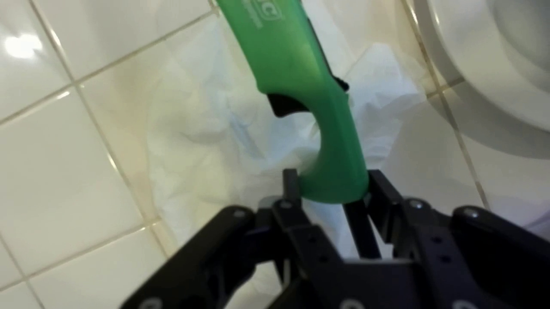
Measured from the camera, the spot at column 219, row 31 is 20.8 cm away.
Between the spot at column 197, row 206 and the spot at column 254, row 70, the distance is 11.2 cm.
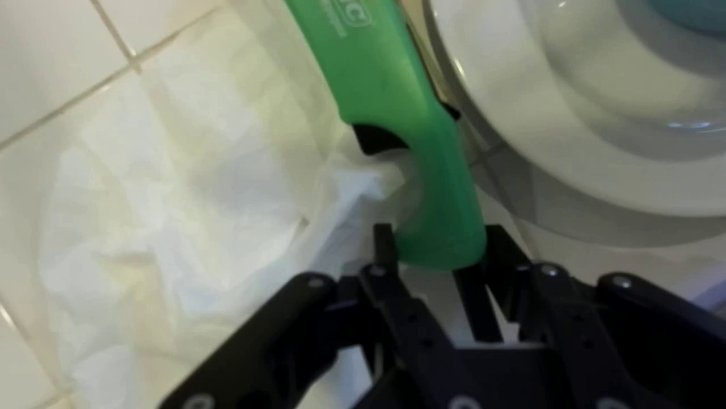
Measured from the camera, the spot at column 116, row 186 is 18.2 cm away.
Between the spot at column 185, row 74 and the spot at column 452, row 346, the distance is 15.8 cm.
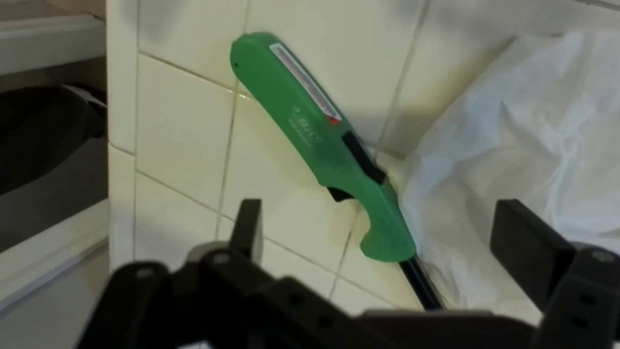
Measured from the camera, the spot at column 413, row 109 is 26.0 cm away.
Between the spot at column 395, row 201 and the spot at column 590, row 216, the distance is 10.3 cm.
